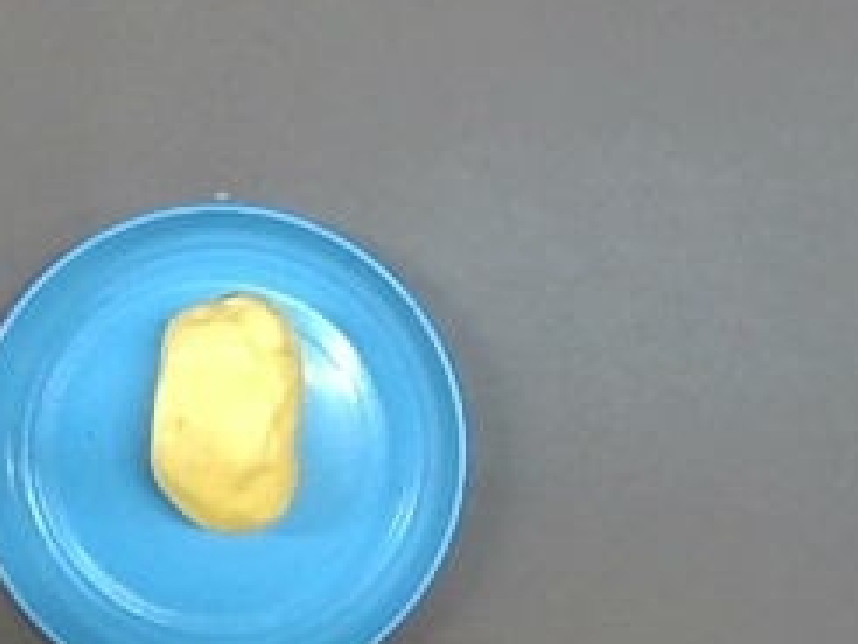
- Would a gripper entering from the left border of the photo reach the yellow potato sooner than one entering from the right border?
Options: yes | no
- yes
- To move the light-blue plate @ [180, 610] away from the middle of the image, do I slide it right or left?
Options: right | left
- left
- Which of the yellow potato or the light-blue plate @ [180, 610] would be the wrong answer to 'which is bigger in real life?'
Options: the light-blue plate | the yellow potato
- the yellow potato
- For a product photo, which of the yellow potato or the light-blue plate @ [180, 610] would fit in the smaller light tent?
Options: the yellow potato | the light-blue plate
- the yellow potato
